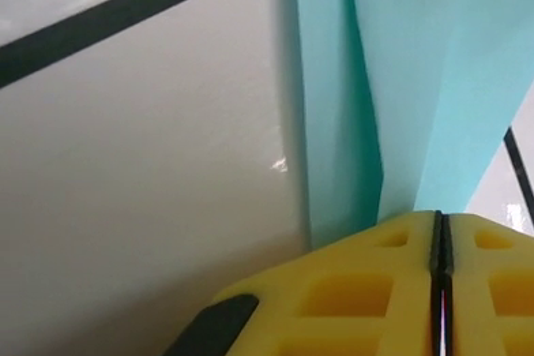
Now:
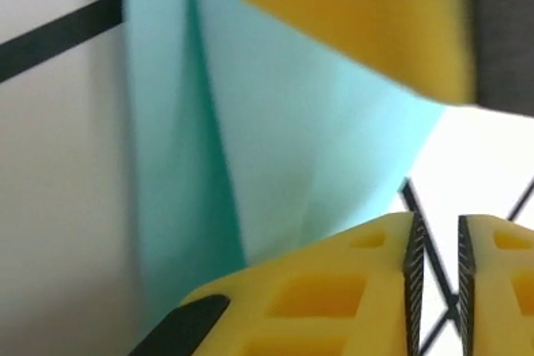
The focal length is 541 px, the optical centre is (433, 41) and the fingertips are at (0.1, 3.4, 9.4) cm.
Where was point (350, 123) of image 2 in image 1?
[466, 67]
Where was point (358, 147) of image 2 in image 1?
[472, 90]
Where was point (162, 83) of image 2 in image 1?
[322, 15]
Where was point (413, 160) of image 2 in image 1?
[517, 108]
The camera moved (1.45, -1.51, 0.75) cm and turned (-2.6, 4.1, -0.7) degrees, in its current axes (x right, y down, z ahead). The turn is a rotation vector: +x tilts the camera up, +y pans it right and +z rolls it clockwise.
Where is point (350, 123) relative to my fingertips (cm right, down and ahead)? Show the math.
Match in image 1: (466, 67)
Lens distortion: small
Without the rotation = (466, 67) rotated by (2.6, -4.1, 0.7) degrees = (427, 43)
Parallax in y = 43 − 123 = -80 px
Pixels from centre = 43 − 41 = 2 px
Depth = (focal length × move down − pixels from centre × move ahead) ÷ parallax = (541 × (-1.51) − 2 × 0.75) ÷ (-80) = (-816.91 − 1.5) ÷ (-80) = -818.41 ÷ (-80) = 10.2 cm
Right of the camera = (x − centre x) × depth ÷ focal length = (350 − 433) × 10.2 ÷ 541 = -1.6 cm
Down from the camera = (y − centre y) × depth ÷ focal length = (123 − 41) × 10.2 ÷ 541 = 1.5 cm
Offset = (right, down, depth) − fingertips = (-1.6, 1.5, 10.2) − (0.1, 3.4, 9.4) = (-1.7, -1.9, 0.8) cm
If I closed now, would that point be between the fingertips? no
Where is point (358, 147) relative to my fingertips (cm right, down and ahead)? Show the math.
Match in image 1: (472, 90)
Lens distortion: small
Without the rotation = (472, 90) rotated by (2.6, -4.1, 0.7) degrees = (433, 65)
Parallax in y = 65 − 147 = -82 px
Pixels from centre = 65 − 41 = 24 px
Depth = (focal length × move down − pixels from centre × move ahead) ÷ parallax = (541 × (-1.51) − 24 × 0.75) ÷ (-82) = (-816.91 − 18) ÷ (-82) = -834.91 ÷ (-82) = 10.2 cm
Right of the camera = (x − centre x) × depth ÷ focal length = (358 − 433) × 10.2 ÷ 541 = -1.4 cm
Down from the camera = (y − centre y) × depth ÷ focal length = (147 − 41) × 10.2 ÷ 541 = 2.0 cm
Offset = (right, down, depth) − fingertips = (-1.4, 2.0, 10.2) − (0.1, 3.4, 9.4) = (-1.5, -1.4, 0.8) cm
If I closed now, would that point be between the fingertips? maybe
